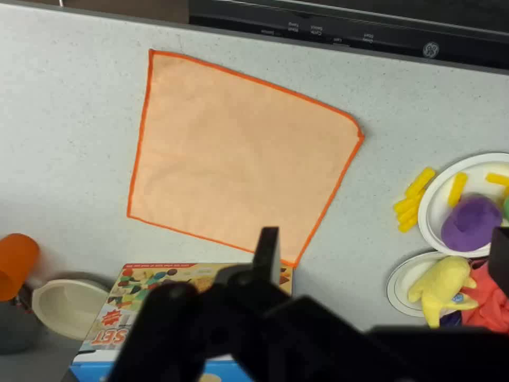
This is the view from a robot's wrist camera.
Input: Please report the distance between the lens and the white plate located at (x=508, y=165). Answer in inches. Format: JSON
Output: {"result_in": 20.6}
Input: Determine the physical width of the cloth located at (x=247, y=147). Answer in inches. Format: JSON
Output: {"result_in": 11.0}
